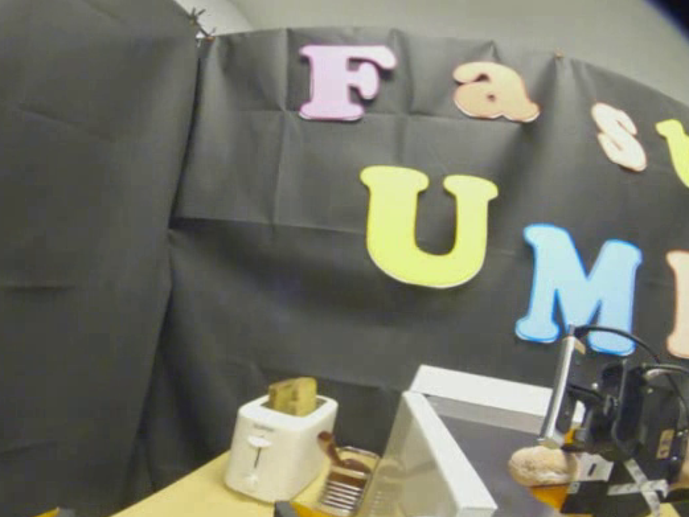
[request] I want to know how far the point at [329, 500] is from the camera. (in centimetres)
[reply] 61.9 centimetres
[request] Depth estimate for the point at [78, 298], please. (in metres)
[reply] 0.764 metres
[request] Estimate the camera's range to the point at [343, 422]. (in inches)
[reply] 40.4 inches
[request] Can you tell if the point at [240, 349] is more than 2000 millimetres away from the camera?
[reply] no
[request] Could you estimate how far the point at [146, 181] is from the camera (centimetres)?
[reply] 100.0 centimetres
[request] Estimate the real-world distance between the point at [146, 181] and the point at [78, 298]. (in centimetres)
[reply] 40.9 centimetres
